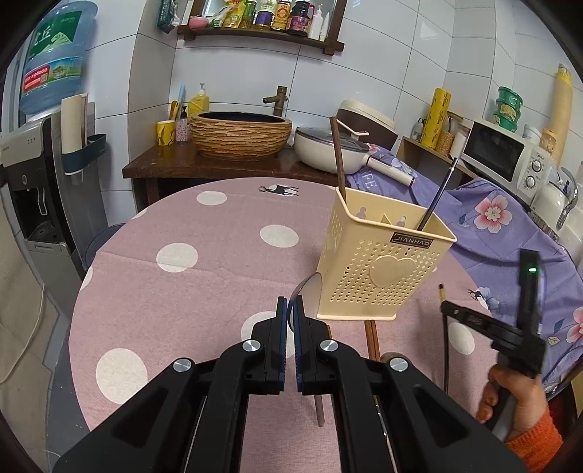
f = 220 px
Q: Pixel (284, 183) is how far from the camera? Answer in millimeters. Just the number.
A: 613
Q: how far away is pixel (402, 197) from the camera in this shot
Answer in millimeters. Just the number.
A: 720
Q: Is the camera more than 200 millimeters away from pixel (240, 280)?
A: yes
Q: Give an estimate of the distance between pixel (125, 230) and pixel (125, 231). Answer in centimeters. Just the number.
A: 0.5
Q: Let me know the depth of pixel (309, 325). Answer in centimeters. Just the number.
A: 9.6
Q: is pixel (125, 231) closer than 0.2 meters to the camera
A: no
